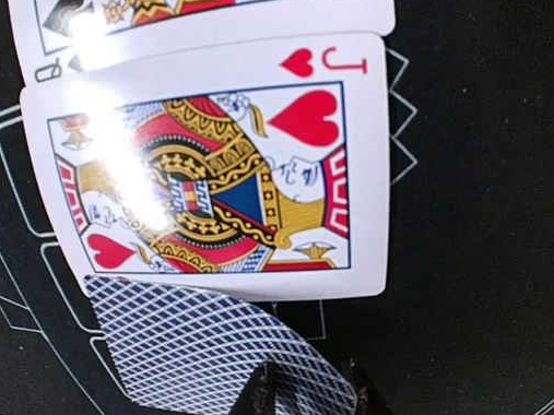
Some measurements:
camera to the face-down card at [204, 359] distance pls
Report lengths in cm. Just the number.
10.1
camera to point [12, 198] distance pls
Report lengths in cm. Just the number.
8.7
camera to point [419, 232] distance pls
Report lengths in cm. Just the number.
8.2
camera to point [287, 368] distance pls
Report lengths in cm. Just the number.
9.1
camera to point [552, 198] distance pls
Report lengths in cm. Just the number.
7.5
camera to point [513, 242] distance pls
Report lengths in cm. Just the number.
8.1
